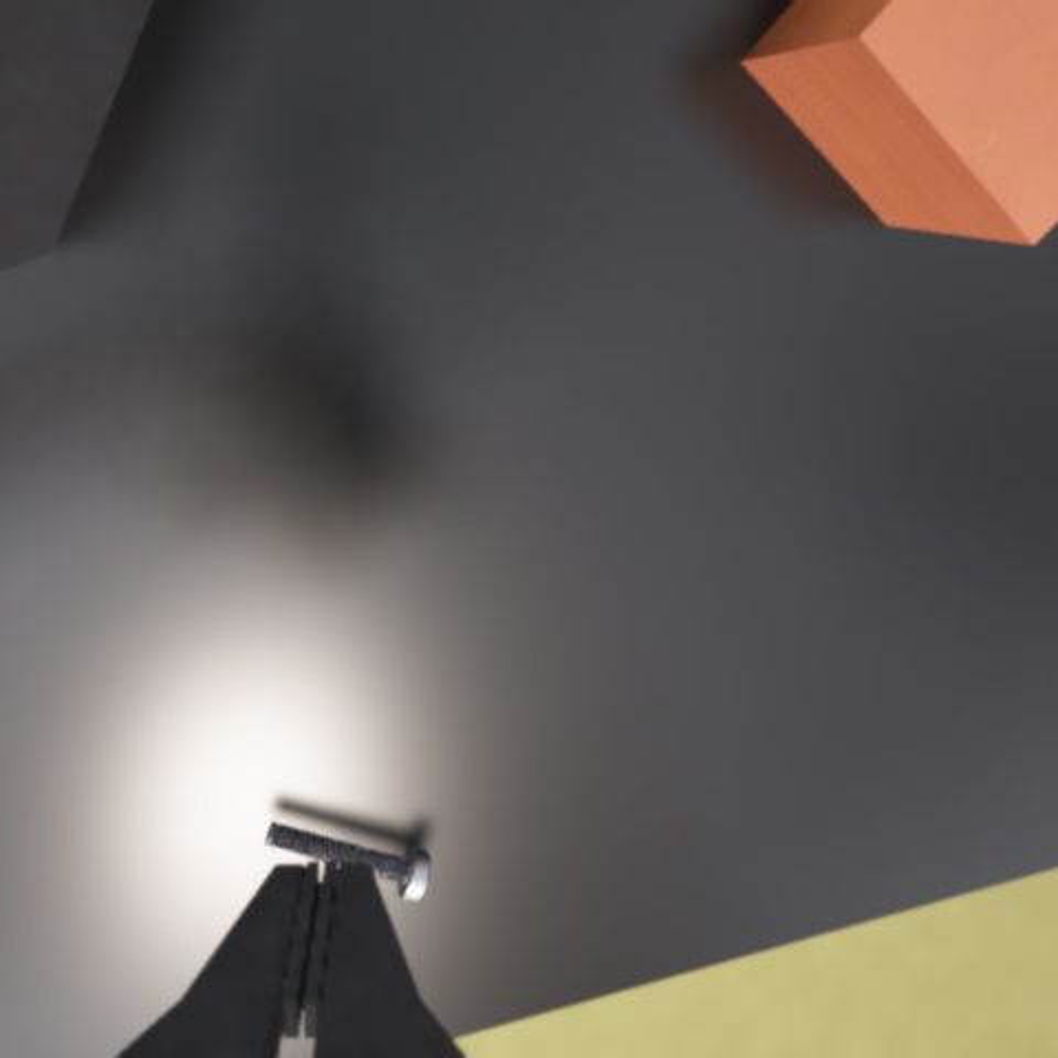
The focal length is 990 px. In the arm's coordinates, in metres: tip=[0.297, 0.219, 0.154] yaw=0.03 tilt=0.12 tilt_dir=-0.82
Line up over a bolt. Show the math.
Bolt: at (342, 849)
Spot straight below the gripper: (325, 684)
Gap right in the image ≈ 0.003 m
Gap up in the image ≈ -0.038 m
Image right, in the arm's axes = (cos(yaw), sin(yaw)) = (cos(0.03), sin(0.03)) = (1.000, 0.030)
Image up, in the arm's axes = (-sin(yaw), cos(yaw)) = (-0.030, 1.000)
Move = gap right × image right + gap up × image up = 0.003 × (1.000, 0.030) + (-0.038) × (-0.030, 1.000) = (0.004, -0.038) m
New position = tip + move = (0.297, 0.219) + (0.004, -0.038) = (0.301, 0.181) m
Length of the move = √(0.004² + (-0.038)²) = 0.038 m
Lined up before the move (within 0.02 m)? 0.038 ≥ 0.02, so no
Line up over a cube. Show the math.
Cube: at (957, 104)
Spot straight below the gripper: (325, 684)
Gap right in the image ≈ 0.094 m
Gap up in the image ≈ 0.114 m
Image right, in the arm's axes = (cos(yaw), sin(yaw)) = (cos(0.03), sin(0.03)) = (1.000, 0.030)
Image up, in the arm's axes = (-sin(yaw), cos(yaw)) = (-0.030, 1.000)
Move = gap right × image right + gap up × image up = 0.094 × (1.000, 0.030) + 0.114 × (-0.030, 1.000) = (0.091, 0.117) m
New position = tip + move = (0.297, 0.219) + (0.091, 0.117) = (0.388, 0.336) m
Length of the move = √(0.091² + 0.117²) = 0.148 m
Lined up before the move (within 0.02 m)? 0.148 ≥ 0.02, so no
